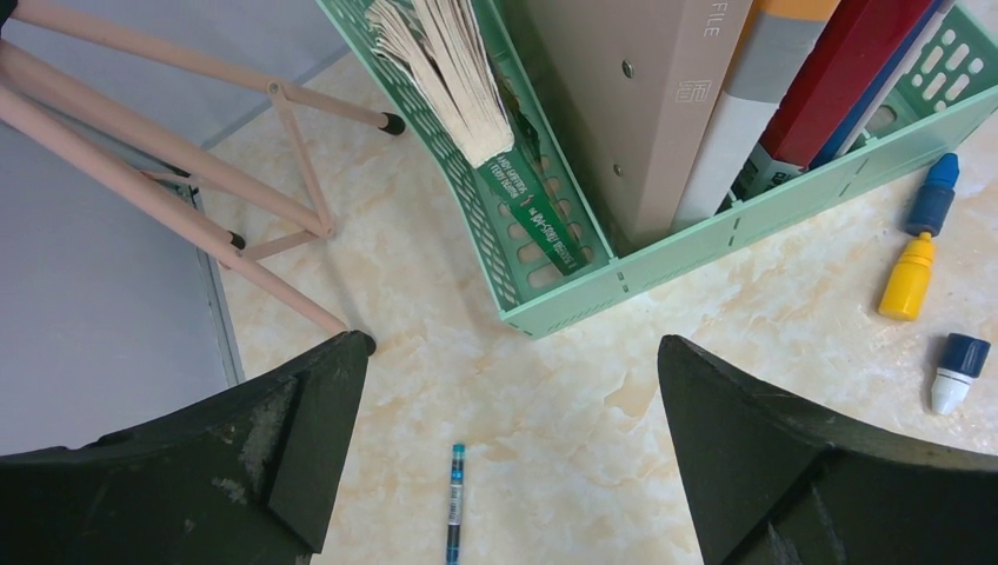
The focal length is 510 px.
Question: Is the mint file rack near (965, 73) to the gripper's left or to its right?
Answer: right

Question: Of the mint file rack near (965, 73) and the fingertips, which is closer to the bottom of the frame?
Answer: the fingertips

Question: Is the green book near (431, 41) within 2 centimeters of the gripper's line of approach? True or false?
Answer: false

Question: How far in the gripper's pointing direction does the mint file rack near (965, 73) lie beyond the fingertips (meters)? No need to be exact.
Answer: 0.21 meters

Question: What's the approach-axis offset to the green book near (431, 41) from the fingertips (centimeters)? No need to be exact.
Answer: 18 centimeters

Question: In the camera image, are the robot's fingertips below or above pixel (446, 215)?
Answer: below

